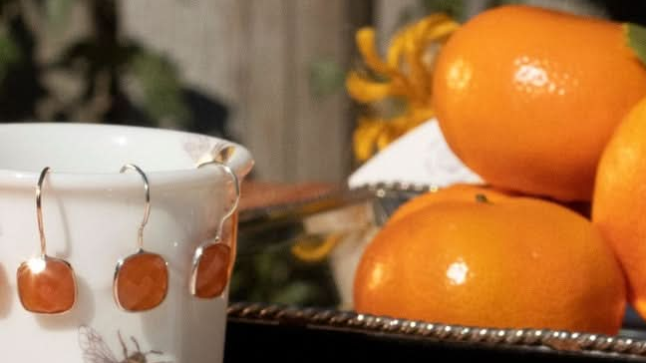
<question>Quick one: depth of the orange gemstone earring at pixel (x=140, y=267)?</question>
<answer>Maybe 45.8 cm.</answer>
<question>For my lab report, what is the width of the orange gemstone earring at pixel (x=140, y=267)?</question>
<answer>I'd put it at 1.0 cm.</answer>
<question>The orange gemstone earring at pixel (x=140, y=267) length?</question>
<answer>I'd say 2.7 cm.</answer>
